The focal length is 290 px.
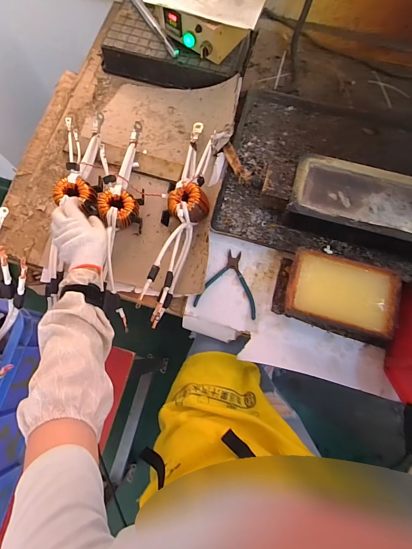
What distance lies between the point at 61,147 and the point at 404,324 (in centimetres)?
86.0

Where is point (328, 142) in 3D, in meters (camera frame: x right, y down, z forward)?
(0.299, -0.323, 0.708)

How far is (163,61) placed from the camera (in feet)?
2.389

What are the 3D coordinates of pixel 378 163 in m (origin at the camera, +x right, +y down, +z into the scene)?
(0.417, -0.269, 0.700)

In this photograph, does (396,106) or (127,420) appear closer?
(396,106)

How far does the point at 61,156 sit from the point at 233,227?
1.546ft

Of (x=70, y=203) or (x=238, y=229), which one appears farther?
(x=238, y=229)

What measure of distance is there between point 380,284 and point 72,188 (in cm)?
67.4

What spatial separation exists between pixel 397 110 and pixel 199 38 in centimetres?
52.3

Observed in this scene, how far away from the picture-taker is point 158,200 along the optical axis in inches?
26.81

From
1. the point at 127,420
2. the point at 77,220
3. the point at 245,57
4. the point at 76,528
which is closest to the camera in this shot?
the point at 76,528

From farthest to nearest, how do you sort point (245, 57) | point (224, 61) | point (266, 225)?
1. point (245, 57)
2. point (224, 61)
3. point (266, 225)

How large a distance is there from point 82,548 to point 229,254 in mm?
507

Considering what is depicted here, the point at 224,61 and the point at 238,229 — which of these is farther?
the point at 224,61

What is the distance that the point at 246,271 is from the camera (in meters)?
0.623

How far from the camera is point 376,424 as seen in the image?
1.181 m

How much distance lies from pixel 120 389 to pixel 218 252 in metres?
0.732

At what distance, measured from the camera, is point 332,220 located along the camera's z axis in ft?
1.803

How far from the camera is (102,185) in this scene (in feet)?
2.198

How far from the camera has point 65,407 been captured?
0.328 meters

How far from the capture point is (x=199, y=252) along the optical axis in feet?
2.028

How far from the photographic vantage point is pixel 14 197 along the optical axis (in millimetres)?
689

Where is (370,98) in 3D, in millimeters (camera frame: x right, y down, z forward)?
(432, -463, 761)
